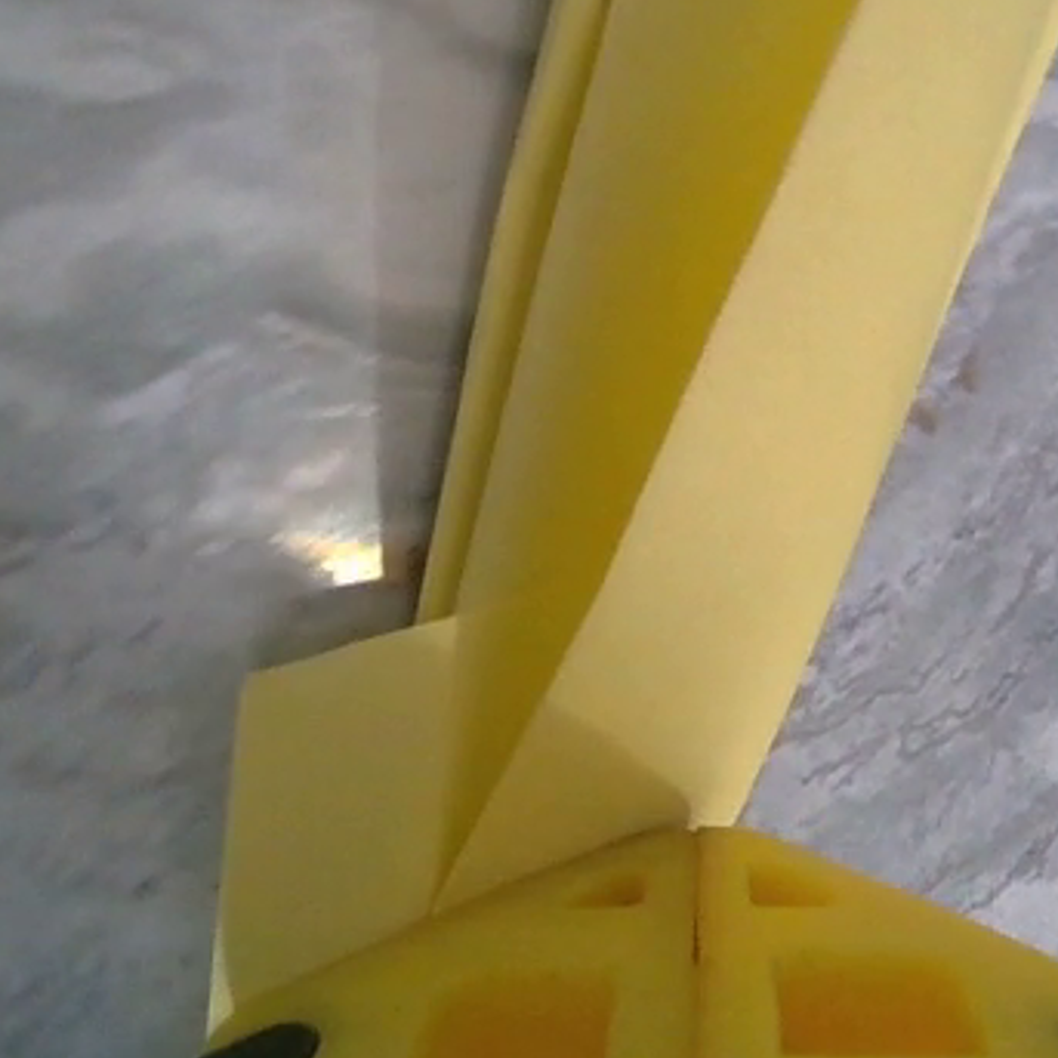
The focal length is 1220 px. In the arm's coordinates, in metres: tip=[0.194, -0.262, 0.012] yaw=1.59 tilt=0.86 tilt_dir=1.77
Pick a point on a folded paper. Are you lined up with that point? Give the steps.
Folded paper: at (806, 260)
Spot straight below the gripper: (653, 882)
Gap right in the picture ≈ -0.003 m
Gap up in the picture ≈ 0.050 m
Picture right, in the arm's axes = (cos(yaw), sin(yaw)) = (cos(1.59), sin(1.59)) = (-0.019, 1.000)
Picture up, in the arm's axes = (-sin(yaw), cos(yaw)) = (-1.000, -0.019)
Move = gap right · picture right + gap up · picture up = -0.003 · (-0.019, 1.000) + 0.050 · (-1.000, -0.019) = (-0.050, -0.004) m
New position = tip + move = (0.194, -0.262) + (-0.050, -0.004) = (0.144, -0.266) m
Length of the move = √((-0.050)² + (-0.004)²) = 0.050 m
Lined up (within 0.02 m)? 0.050 ≥ 0.02, so no
